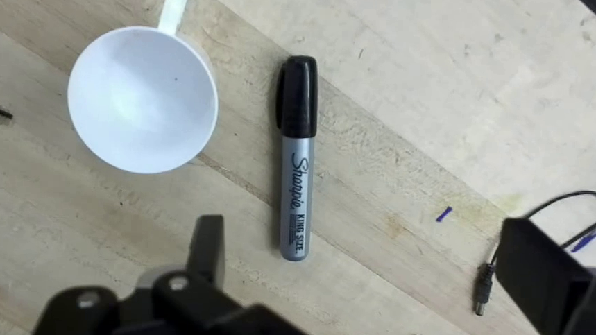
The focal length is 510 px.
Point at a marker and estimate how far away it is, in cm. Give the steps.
Position in the image: (296, 88)
Edges: (296, 56), (296, 260)
Size in pixels = 260 - 56 = 204 px
Physical size ≈ 13.8 cm
Distance from the camera = focal length × physical size / size in pixels = 510 × 13.8 / 204 = 34.5 cm
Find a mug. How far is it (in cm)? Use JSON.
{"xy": [142, 93], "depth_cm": 32.5}
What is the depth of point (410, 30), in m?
0.330
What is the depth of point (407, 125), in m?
0.351
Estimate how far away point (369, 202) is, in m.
0.369
